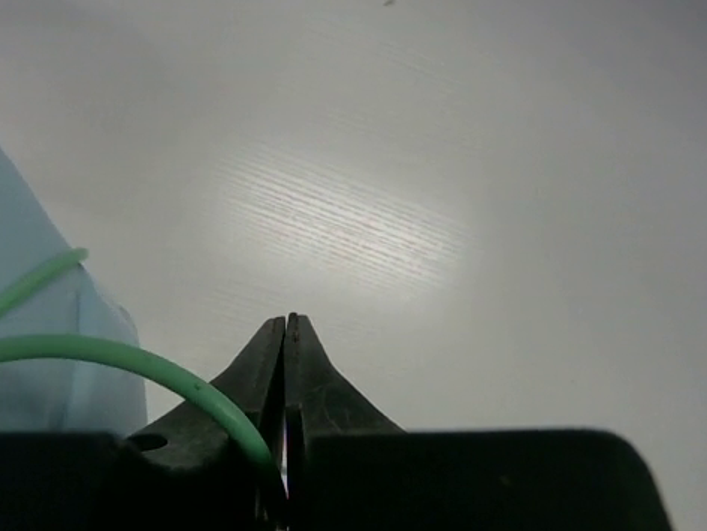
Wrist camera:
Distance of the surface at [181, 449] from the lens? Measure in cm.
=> ~7.0 cm.
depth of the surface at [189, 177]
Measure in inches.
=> ~14.8 in.
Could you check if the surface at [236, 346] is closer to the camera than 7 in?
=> No.
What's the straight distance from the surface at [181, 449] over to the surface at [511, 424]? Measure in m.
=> ~0.387 m.
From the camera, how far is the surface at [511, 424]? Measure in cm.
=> ~42.3 cm.
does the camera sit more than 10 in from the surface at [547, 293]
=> Yes.
